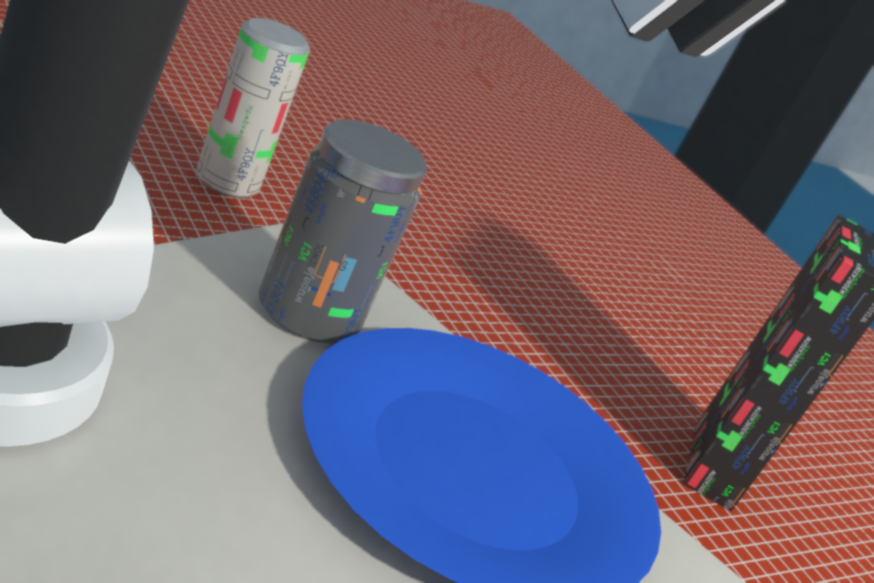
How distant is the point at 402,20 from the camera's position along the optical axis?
4.639 feet

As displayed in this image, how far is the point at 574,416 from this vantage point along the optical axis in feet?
2.377

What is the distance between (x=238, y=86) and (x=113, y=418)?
0.307m

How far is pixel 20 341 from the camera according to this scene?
50.8 centimetres

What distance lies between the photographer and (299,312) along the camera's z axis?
682mm

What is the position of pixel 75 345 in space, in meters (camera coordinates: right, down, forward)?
(-0.191, 0.029, 0.547)

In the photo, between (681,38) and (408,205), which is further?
(408,205)

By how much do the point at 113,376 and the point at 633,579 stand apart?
1.054 feet

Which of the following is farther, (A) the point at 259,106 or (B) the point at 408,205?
(A) the point at 259,106

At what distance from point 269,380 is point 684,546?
28.9 centimetres

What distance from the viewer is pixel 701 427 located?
78.7 centimetres

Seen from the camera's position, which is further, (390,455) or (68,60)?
(390,455)

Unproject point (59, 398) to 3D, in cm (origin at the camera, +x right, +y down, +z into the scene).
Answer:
(-18.8, 5.3, 51.5)

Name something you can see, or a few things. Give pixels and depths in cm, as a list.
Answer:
- jar [341,230]: 65.0 cm
- plate [478,462]: 65.4 cm

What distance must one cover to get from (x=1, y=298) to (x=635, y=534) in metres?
0.391

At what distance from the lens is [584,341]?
858 mm

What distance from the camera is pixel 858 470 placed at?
2.826 ft

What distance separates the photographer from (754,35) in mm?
3383
